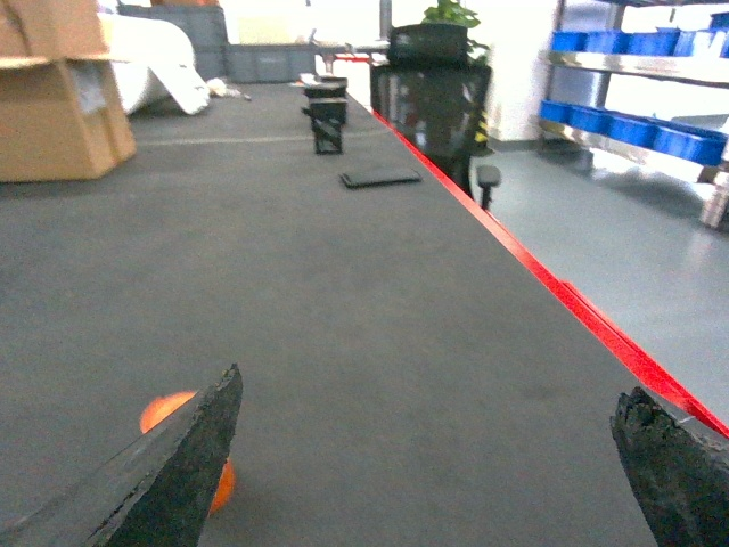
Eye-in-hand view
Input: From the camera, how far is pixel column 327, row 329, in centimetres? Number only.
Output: 52.2
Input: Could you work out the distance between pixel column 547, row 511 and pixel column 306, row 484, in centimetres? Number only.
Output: 17.8
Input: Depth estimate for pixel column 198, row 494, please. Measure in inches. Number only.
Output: 3.3
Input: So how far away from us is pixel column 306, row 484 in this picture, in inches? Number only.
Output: 13.7
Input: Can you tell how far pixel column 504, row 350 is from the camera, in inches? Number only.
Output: 19.3
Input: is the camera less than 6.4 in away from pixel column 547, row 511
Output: No
